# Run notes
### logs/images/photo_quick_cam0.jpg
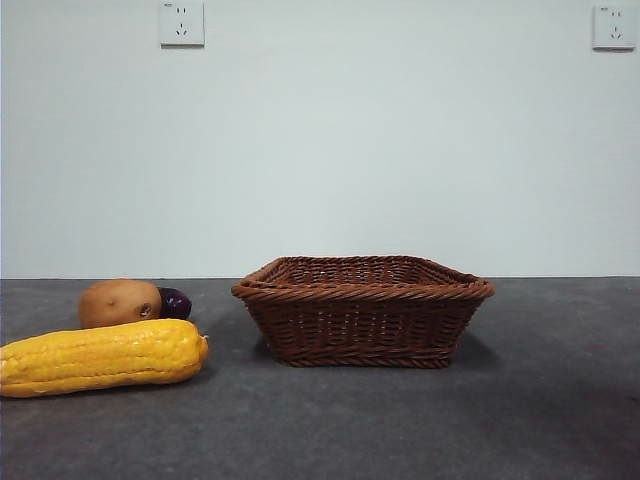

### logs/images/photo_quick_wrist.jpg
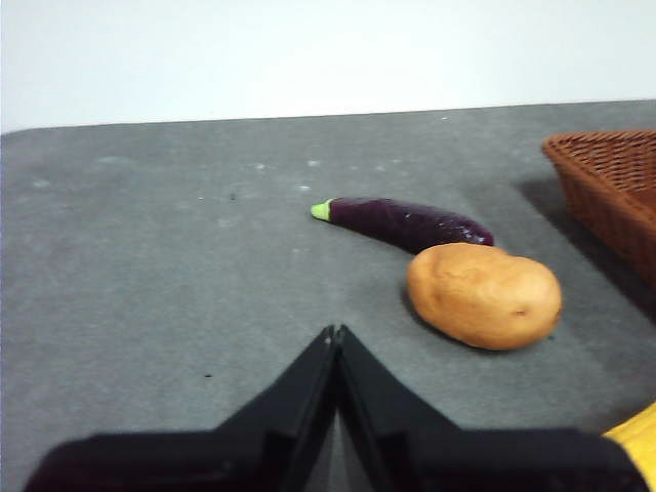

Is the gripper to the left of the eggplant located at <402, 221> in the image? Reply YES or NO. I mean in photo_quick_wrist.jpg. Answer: YES
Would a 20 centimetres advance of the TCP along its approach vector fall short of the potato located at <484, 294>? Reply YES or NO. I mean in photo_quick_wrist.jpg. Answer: NO
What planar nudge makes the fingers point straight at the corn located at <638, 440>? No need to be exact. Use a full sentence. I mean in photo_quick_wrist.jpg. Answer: For the TCP to aim directly at the corn located at <638, 440>, the required in-plane correction is 13 centimetres to the right and 8 centimetres down.
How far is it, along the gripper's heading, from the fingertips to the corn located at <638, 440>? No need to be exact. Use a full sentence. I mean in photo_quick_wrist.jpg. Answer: Ignoring sideways offset, the corn located at <638, 440> is ahead of the fingertips along the gripper's pointing direction by 4 centimetres.
